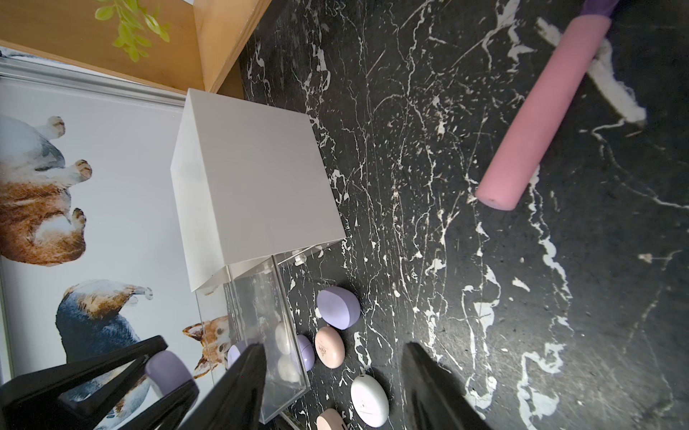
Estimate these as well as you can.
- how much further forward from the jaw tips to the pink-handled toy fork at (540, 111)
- Approximately 9.2 cm.
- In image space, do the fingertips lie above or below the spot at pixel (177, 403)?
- Above.
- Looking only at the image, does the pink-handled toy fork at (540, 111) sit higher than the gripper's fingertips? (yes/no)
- Yes.
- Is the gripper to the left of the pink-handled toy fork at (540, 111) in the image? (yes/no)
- Yes.
